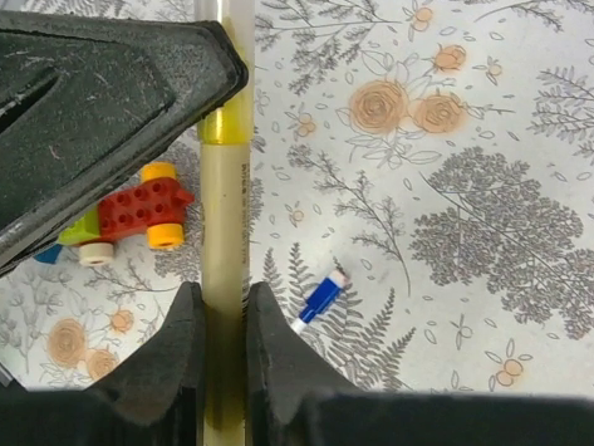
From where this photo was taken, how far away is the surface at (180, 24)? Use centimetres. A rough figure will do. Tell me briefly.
10 centimeters.
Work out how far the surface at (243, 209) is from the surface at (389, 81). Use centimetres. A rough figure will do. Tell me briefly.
Best guess: 29 centimeters.
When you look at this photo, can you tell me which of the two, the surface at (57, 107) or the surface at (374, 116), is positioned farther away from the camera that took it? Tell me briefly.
I think the surface at (374, 116).
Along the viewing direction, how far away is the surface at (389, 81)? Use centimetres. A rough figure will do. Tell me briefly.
That's 39 centimeters.
